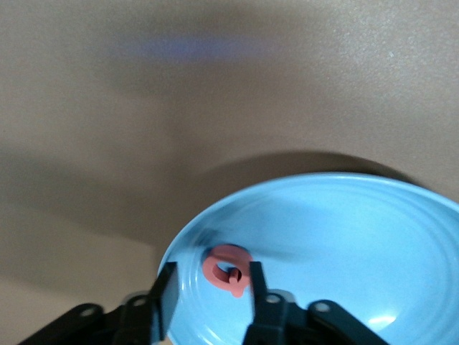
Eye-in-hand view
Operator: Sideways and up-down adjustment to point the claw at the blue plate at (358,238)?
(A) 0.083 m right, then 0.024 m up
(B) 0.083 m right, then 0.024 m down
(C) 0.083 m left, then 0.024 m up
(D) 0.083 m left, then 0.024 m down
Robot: A
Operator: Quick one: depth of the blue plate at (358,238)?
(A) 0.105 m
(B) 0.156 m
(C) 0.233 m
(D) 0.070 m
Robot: B
